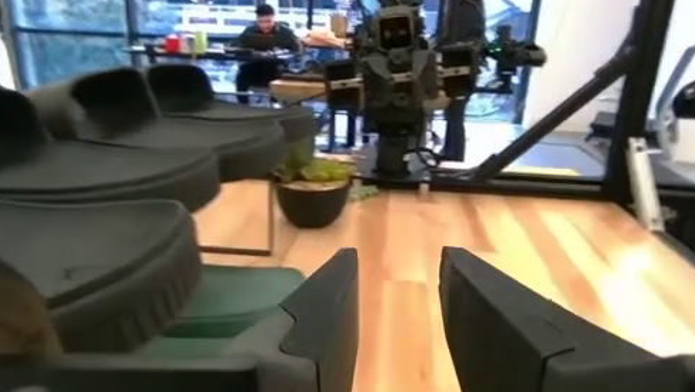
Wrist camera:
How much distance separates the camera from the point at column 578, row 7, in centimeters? 395.0 cm
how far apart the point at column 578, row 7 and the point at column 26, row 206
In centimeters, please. 464.3 cm
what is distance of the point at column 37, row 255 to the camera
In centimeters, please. 14.3 cm
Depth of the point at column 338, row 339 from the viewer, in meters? 0.068 m
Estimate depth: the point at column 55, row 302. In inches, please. 4.8 in
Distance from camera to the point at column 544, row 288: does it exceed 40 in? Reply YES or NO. NO
